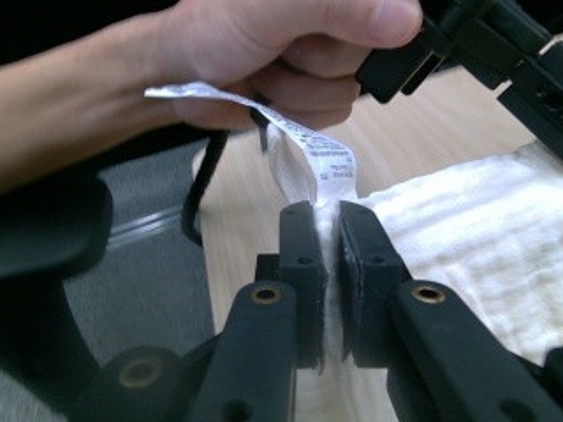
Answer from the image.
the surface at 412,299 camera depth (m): 0.067
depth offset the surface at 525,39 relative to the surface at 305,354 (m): 0.042
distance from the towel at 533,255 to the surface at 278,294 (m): 0.091
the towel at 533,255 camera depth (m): 0.116
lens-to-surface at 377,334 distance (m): 0.077
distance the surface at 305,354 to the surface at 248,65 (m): 0.131
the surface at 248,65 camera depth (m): 0.168
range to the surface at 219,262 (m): 0.259
